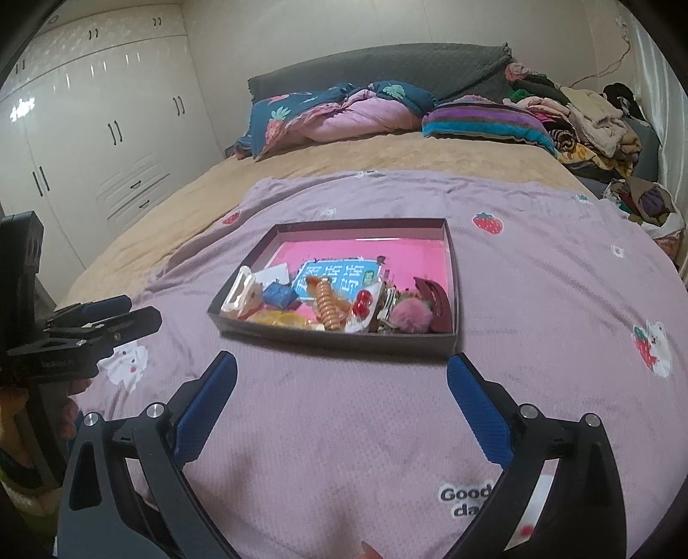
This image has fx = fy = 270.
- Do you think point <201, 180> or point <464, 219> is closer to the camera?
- point <464, 219>
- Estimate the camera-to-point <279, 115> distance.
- 112.5cm
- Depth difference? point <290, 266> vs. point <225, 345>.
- 10.8cm
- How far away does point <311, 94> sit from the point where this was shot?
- 119.3cm
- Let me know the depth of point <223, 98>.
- 203.7cm
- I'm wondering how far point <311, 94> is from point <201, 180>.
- 79.4cm
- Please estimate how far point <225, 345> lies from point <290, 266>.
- 16.7cm
